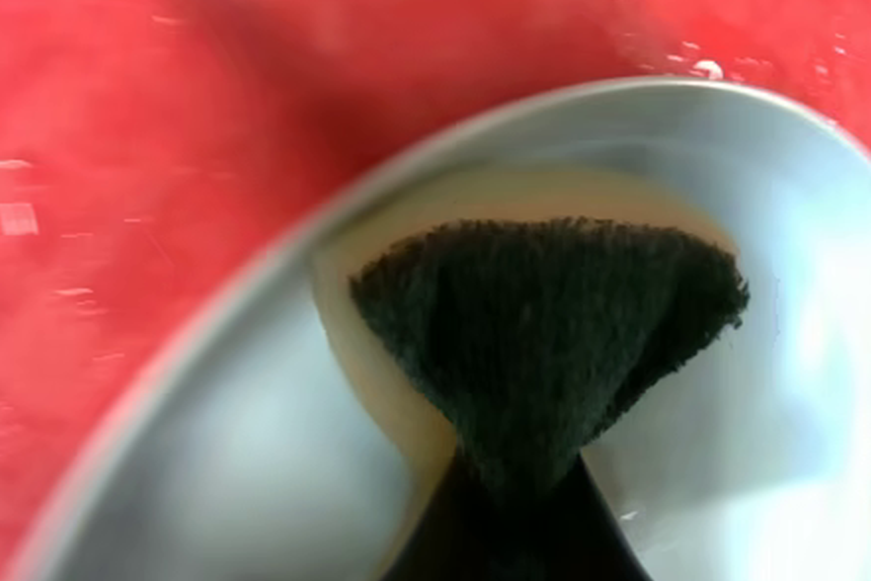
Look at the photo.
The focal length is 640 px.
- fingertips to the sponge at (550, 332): 0.027 m
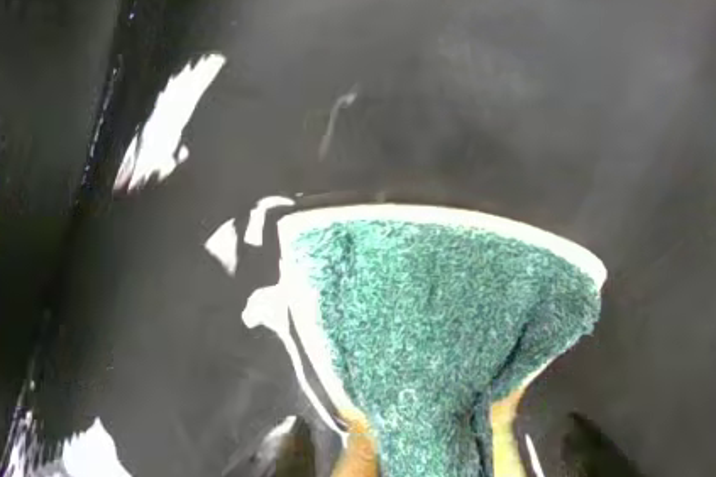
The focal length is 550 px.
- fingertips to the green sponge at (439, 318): 0.024 m
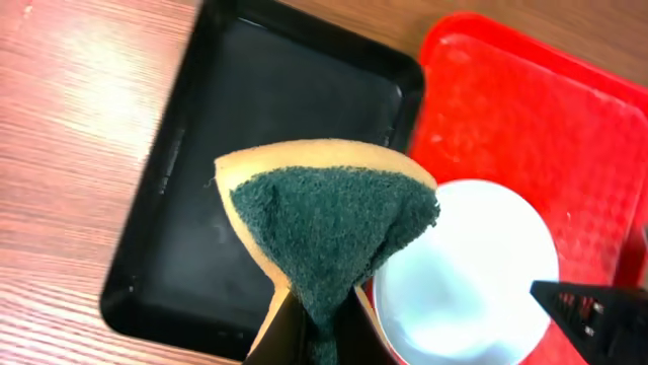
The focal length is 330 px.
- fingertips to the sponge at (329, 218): 0.030 m
